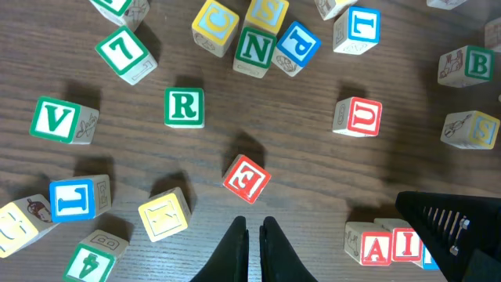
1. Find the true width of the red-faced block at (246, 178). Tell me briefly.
3.2 centimetres or so.
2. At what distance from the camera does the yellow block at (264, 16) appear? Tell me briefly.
About 21.0 centimetres from the camera.
